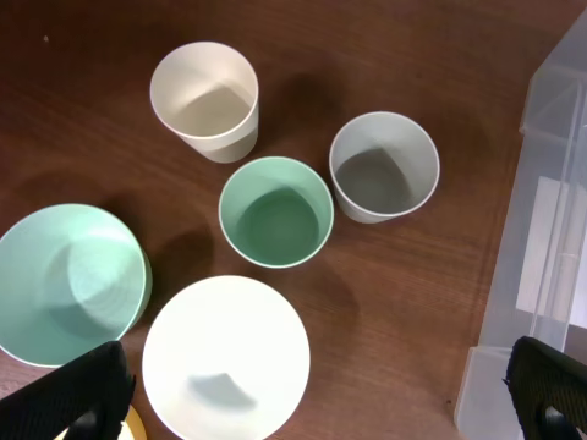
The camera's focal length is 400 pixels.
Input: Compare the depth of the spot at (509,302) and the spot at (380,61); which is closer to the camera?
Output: spot at (509,302)
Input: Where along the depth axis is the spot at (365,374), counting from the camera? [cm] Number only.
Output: 32.8
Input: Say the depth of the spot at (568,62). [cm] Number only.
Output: 28.7
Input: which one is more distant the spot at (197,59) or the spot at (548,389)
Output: spot at (197,59)
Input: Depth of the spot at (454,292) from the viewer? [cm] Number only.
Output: 33.7
